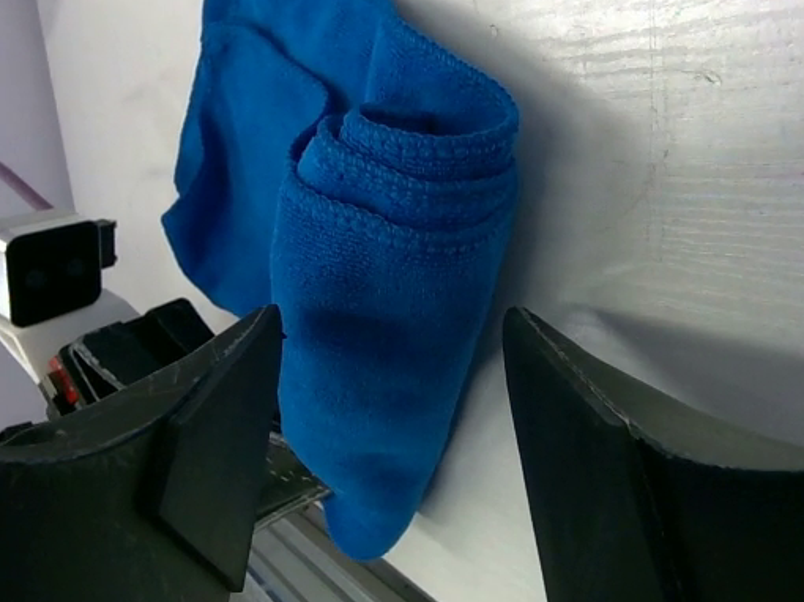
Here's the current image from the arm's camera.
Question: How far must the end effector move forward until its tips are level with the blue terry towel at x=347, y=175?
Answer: Roughly 18 millimetres.

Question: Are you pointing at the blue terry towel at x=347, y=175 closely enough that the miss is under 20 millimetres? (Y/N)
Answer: N.

